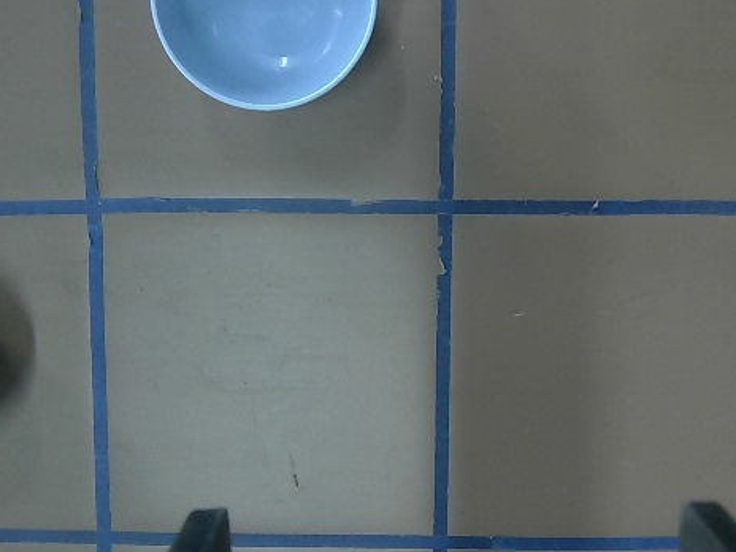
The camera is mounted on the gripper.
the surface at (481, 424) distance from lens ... 20.2 in.
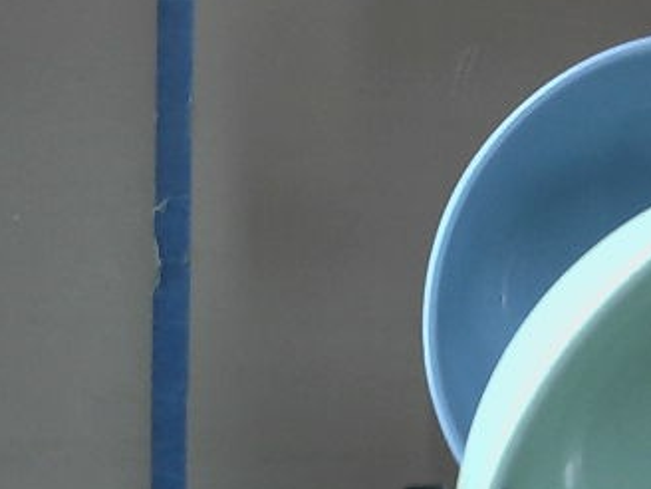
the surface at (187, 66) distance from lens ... 10.1 in.
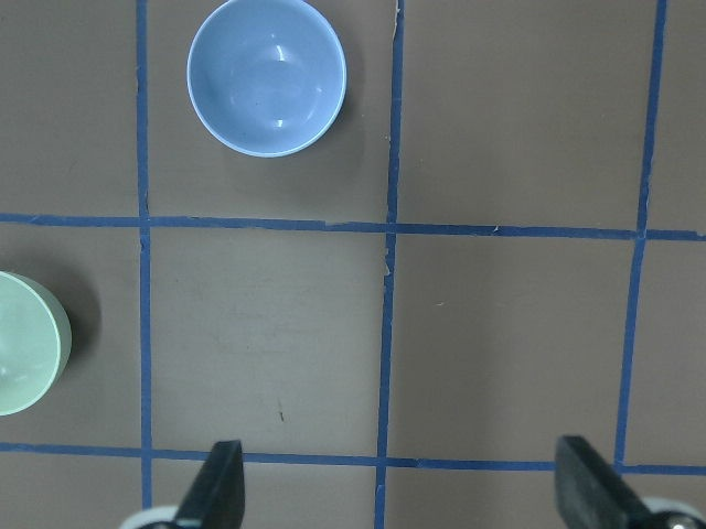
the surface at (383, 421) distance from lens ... 20.3 in.
